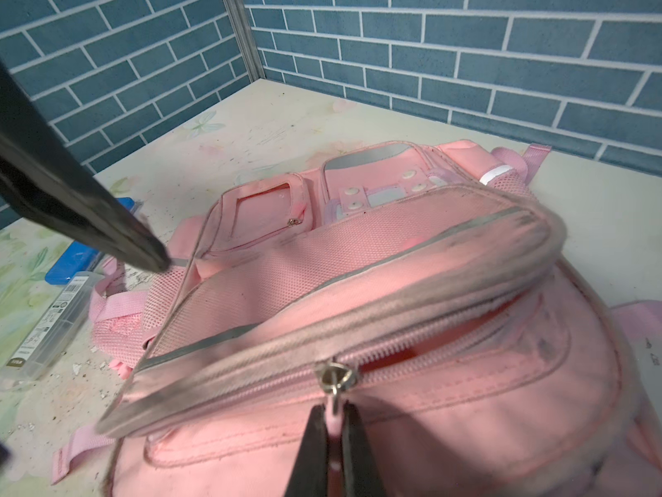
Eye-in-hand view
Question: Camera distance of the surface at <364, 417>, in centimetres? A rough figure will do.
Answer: 10 cm

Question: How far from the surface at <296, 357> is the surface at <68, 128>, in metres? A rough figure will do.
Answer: 0.73 m

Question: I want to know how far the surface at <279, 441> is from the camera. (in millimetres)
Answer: 99 mm

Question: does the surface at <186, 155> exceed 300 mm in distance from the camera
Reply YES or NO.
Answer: YES

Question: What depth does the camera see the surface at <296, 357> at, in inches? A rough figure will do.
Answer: 4 in

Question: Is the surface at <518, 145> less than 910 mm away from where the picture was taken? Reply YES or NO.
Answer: YES

